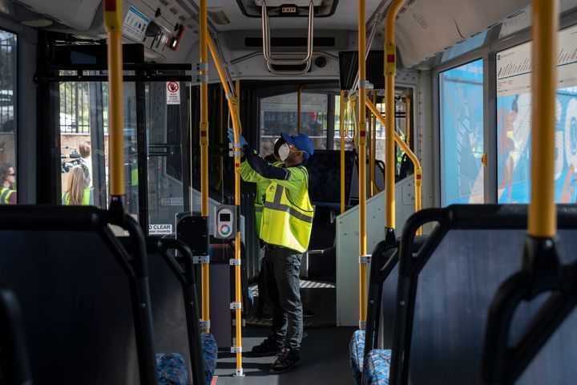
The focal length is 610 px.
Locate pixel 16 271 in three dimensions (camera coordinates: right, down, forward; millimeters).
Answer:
(-776, 225, 1742)

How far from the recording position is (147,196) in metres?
4.48

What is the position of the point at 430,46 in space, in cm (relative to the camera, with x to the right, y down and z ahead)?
(118, -122, 507)

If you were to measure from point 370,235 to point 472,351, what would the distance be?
13.3 feet

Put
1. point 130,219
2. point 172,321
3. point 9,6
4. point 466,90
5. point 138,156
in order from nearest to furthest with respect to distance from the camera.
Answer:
1. point 130,219
2. point 172,321
3. point 9,6
4. point 138,156
5. point 466,90

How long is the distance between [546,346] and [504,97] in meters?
3.27

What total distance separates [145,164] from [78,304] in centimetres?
272

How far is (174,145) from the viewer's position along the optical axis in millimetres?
4586

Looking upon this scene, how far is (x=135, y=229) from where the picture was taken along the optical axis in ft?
5.38

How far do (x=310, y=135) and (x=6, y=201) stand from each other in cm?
527

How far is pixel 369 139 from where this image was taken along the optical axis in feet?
26.0

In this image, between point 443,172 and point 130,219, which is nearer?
point 130,219

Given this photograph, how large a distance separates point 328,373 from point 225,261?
3.80ft

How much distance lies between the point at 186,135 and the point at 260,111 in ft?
10.5

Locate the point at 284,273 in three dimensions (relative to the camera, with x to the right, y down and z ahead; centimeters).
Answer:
(-3, 63, 477)

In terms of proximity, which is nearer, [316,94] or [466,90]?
[466,90]

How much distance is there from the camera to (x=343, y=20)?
18.7 ft

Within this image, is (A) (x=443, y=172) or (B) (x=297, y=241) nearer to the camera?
(B) (x=297, y=241)

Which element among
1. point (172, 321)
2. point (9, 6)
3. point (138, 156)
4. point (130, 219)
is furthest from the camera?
point (138, 156)

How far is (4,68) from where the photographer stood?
3488 mm

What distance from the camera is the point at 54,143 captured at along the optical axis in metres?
3.94

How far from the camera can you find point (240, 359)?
4598 millimetres

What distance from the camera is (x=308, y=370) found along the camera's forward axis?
475 cm
